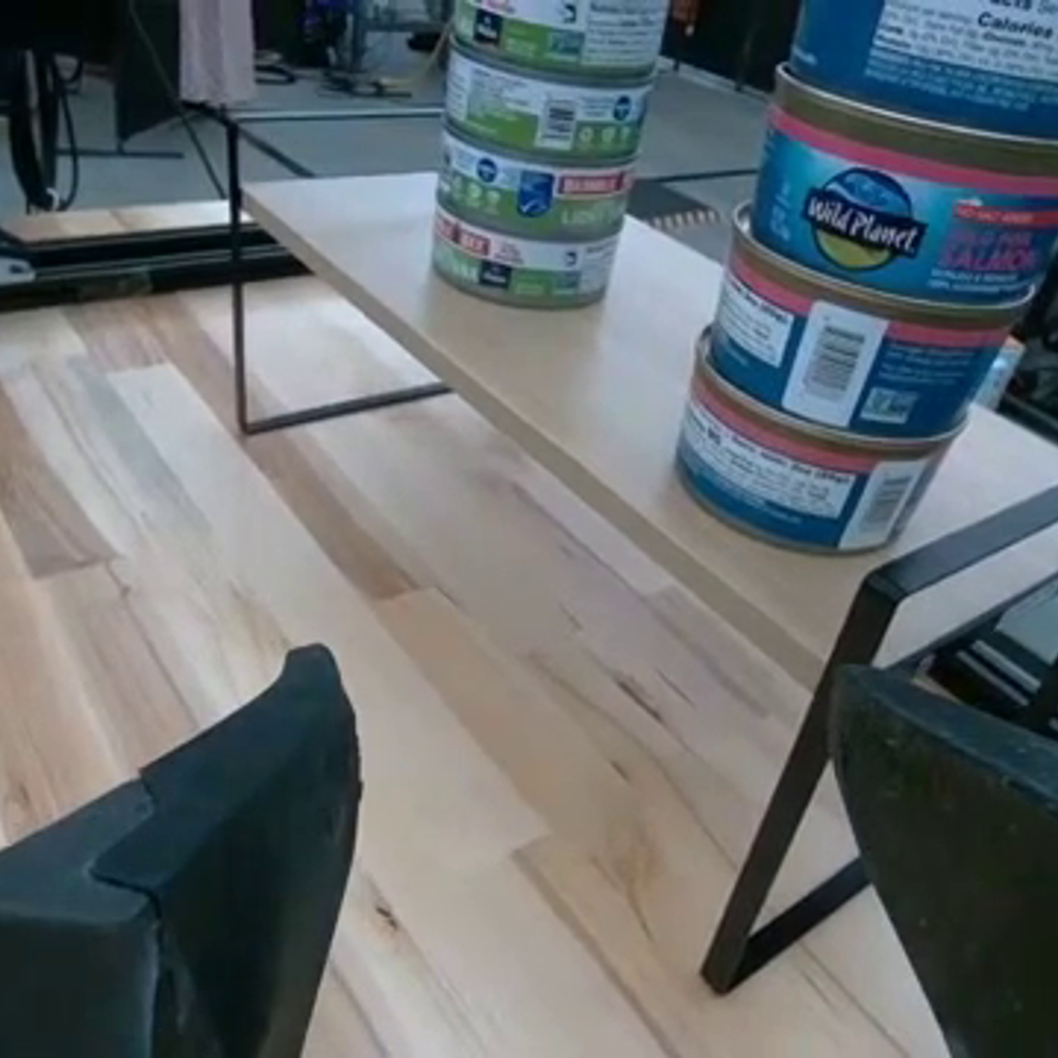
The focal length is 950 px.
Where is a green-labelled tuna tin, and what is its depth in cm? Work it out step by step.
Pixel: (515, 268)
Edge pixels: (434, 251), (608, 277)
Size in the image = sqrt((608 - 434)^2 + (277 - 251)^2) = 176 px
Physical size: about 7.8 cm
Depth = focal length * physical size / size in the image = 950 * 7.8 / 176 = 42.1 cm
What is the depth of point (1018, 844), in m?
0.074
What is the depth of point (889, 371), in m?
0.251
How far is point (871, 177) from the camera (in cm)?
22.9
